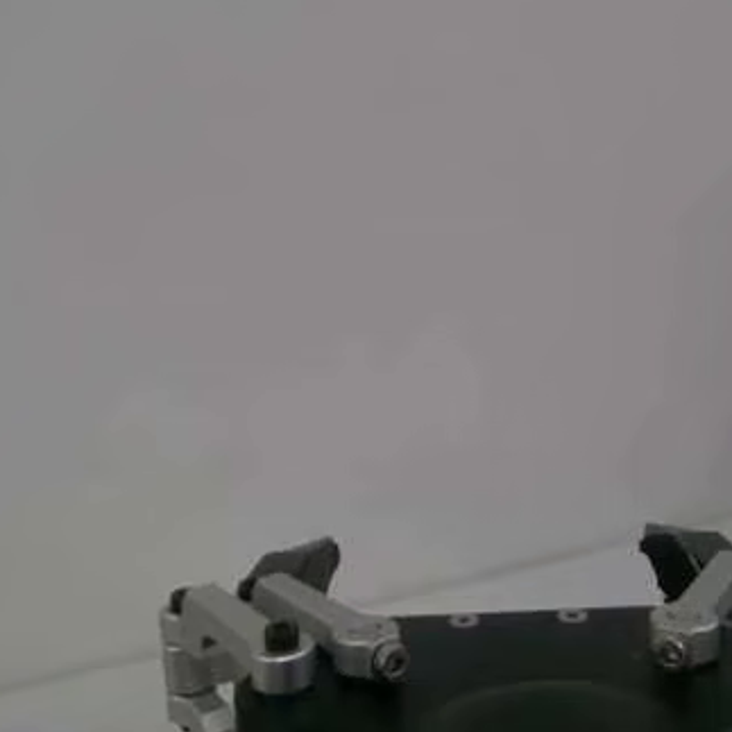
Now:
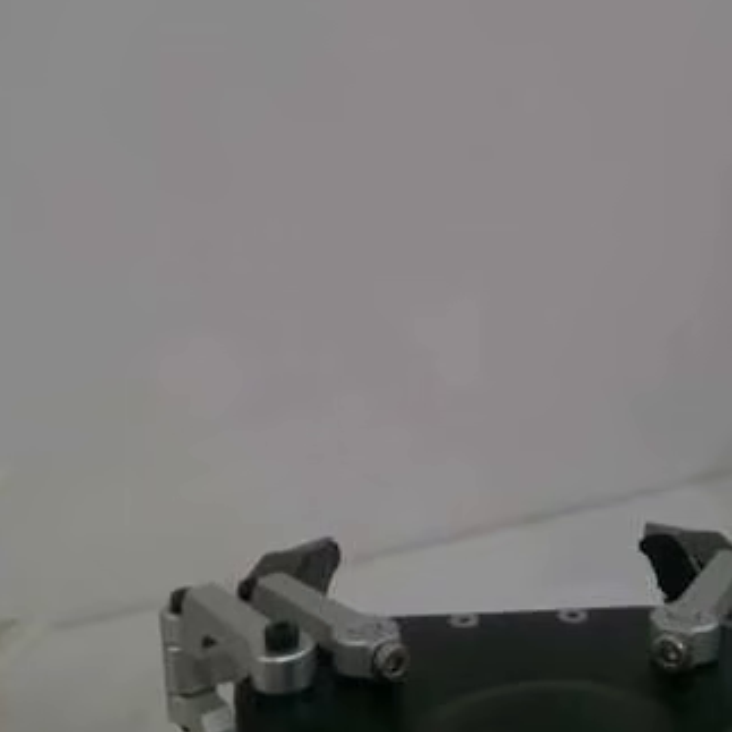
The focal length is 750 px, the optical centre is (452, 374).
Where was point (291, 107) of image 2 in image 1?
[238, 159]
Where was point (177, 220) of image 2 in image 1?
[123, 272]
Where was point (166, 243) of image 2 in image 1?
[112, 295]
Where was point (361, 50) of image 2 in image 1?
[309, 103]
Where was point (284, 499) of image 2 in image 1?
[233, 555]
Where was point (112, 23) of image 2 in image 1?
[58, 76]
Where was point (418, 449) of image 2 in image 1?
[370, 503]
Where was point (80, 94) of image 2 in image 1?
[25, 145]
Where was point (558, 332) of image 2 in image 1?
[511, 383]
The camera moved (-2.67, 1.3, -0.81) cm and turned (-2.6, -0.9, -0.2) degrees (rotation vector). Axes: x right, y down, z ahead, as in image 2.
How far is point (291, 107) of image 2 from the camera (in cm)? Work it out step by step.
Match in image 1: (238, 159)
Lens distortion: small
Without the rotation = (238, 159) rotated by (2.6, 0.9, 0.2) degrees = (249, 122)
Shift in x = 249 − 291 = -42 px
Pixels from centre = 249 − 452 = -203 px
Depth = (focal length × move right − pixels from centre × move ahead) / shift = (750 × (-2.67) − (-203) × (-0.81)) / (-42) = (-2002.5 − 164.43) / (-42) = -2166.93 / (-42) = 51.6 cm
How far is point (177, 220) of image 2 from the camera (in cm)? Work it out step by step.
Match in image 1: (123, 272)
Lens distortion: small
Without the rotation = (123, 272) rotated by (2.6, 0.9, 0.2) degrees = (135, 237)
Shift in x = 135 − 177 = -42 px
Pixels from centre = 135 − 452 = -317 px
Depth = (focal length × move right − pixels from centre × move ahead) / shift = (750 × (-2.67) − (-317) × (-0.81)) / (-42) = (-2002.5 − 256.77) / (-42) = -2259.27 / (-42) = 53.8 cm
